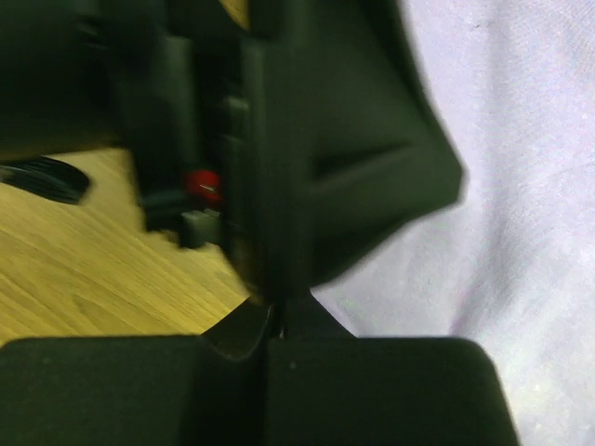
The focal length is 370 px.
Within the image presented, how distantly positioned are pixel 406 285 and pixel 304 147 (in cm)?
15.5

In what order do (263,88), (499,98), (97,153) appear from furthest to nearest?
(97,153) > (499,98) > (263,88)

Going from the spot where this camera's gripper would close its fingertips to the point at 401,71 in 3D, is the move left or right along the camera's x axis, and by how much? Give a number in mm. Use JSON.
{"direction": "right", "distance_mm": 28}

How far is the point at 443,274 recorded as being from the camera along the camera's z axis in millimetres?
198

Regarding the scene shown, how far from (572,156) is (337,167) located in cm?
15.9

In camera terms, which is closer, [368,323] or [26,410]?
[26,410]

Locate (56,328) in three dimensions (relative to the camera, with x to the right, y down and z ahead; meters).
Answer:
(-0.150, 0.064, 0.225)

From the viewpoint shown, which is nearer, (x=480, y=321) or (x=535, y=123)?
(x=535, y=123)

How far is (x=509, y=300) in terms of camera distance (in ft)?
0.649

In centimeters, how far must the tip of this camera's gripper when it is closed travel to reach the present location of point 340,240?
6.1

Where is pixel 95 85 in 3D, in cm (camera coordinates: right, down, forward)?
(-4.1, -2.8, 7.3)

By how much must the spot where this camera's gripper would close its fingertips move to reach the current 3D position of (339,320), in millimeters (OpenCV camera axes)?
(28, 34, 59)

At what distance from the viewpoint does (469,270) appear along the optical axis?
7.72 inches

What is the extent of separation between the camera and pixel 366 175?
0.089 m

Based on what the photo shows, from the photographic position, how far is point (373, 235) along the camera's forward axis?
95mm

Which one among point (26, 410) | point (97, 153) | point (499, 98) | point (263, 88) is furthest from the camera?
point (97, 153)

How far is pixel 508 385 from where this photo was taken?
20.9 centimetres

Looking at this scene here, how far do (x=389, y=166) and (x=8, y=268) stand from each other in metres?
0.241

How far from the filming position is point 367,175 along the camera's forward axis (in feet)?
0.294

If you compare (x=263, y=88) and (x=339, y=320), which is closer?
(x=263, y=88)

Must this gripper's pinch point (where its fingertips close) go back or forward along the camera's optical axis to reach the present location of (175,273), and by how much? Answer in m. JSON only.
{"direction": "forward", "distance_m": 0.061}

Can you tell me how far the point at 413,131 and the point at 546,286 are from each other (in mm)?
156

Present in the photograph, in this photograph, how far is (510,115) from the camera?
178 millimetres

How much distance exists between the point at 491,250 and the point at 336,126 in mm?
149

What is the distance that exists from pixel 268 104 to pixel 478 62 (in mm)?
154

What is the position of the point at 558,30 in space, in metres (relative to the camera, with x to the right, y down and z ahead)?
(0.119, -0.090, 0.168)

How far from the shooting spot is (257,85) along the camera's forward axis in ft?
0.201
